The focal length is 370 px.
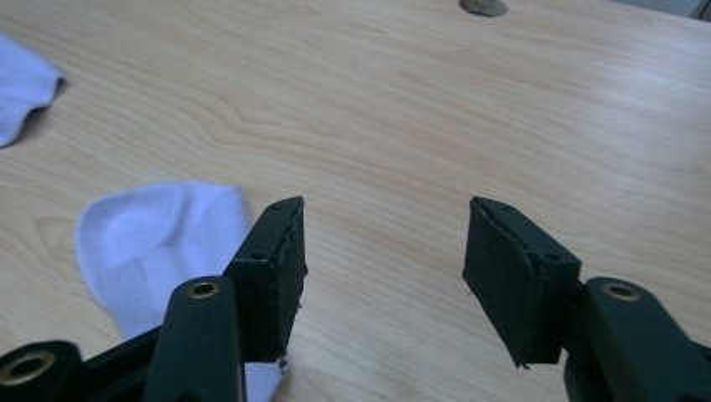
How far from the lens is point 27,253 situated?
0.590 ft

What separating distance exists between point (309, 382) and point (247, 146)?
0.15 metres

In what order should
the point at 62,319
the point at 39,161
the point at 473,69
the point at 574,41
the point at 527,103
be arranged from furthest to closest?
the point at 574,41 → the point at 473,69 → the point at 527,103 → the point at 39,161 → the point at 62,319

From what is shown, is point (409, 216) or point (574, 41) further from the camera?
point (574, 41)

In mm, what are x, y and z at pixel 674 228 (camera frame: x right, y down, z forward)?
(180, 16, 203)

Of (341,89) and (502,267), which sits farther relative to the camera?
(341,89)

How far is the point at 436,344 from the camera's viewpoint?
6.27 inches

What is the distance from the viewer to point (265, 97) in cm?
26.3

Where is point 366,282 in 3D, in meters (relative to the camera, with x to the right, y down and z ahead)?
(0.006, 0.040, 0.176)

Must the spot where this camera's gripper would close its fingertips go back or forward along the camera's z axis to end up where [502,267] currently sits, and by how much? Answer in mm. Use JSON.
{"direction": "back", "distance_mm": 29}

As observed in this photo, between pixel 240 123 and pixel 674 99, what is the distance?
1.075 feet

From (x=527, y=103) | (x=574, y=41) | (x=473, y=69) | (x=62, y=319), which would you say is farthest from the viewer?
(x=574, y=41)

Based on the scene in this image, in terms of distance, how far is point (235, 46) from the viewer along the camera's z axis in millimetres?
305

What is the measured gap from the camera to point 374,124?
9.80 inches

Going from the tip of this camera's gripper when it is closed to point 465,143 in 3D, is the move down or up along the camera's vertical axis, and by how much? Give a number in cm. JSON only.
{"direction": "up", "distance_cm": 4.5}

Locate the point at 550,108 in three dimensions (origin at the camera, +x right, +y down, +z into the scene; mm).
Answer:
(145, -69, 268)

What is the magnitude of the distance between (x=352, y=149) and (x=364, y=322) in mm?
111

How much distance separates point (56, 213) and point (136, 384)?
18.6 centimetres

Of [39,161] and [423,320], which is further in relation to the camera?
[39,161]

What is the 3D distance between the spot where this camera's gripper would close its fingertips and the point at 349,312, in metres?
0.07

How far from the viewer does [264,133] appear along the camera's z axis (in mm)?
240

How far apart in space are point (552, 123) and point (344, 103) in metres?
0.15

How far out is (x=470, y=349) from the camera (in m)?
0.16

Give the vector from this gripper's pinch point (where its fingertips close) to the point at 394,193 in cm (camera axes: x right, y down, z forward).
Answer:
(1.4, -1.1, 9.9)

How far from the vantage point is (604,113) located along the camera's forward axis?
26.7 centimetres

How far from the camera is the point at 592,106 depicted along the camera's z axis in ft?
0.89
